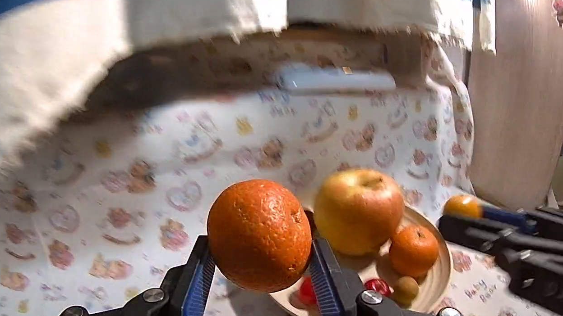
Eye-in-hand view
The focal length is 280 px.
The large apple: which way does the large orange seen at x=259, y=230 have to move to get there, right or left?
right
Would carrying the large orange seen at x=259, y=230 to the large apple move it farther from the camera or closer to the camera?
farther
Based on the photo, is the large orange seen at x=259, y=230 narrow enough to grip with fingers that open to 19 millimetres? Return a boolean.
false
